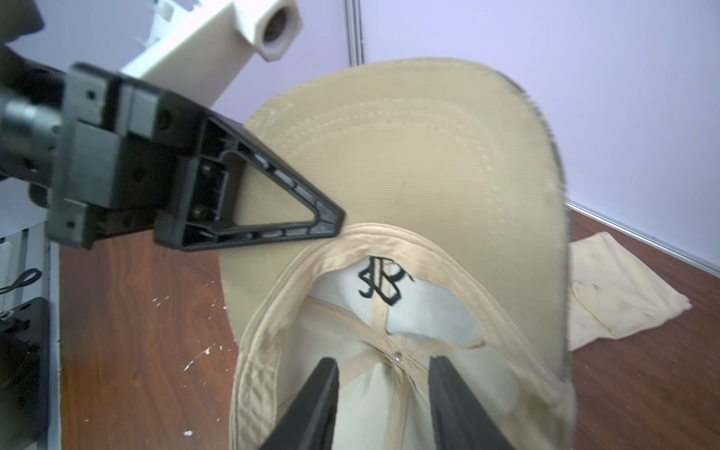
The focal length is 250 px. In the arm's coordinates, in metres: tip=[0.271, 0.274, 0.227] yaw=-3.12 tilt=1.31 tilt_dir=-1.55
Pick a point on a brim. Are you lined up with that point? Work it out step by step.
Brim: at (408, 147)
Going straight down, the gripper lands: below the image
Gap right in the image: about 0.017 m
Gap up in the image: about 0.077 m
Image right, in the arm's axes = (cos(yaw), sin(yaw)) = (cos(-3.12), sin(-3.12)) = (-1.000, -0.022)
Image up, in the arm's axes = (-sin(yaw), cos(yaw)) = (0.022, -1.000)
Move = gap right * image right + gap up * image up = 0.017 * (-1.000, -0.022) + 0.077 * (0.022, -1.000) = (-0.015, -0.077) m
Target = tip + move = (0.271, 0.274) + (-0.015, -0.077) = (0.256, 0.197) m
Distance to move = sqrt((-0.015)^2 + (-0.077)^2) = 0.078 m
Lined up (within 0.02 m)? 0.078 >= 0.02, so no
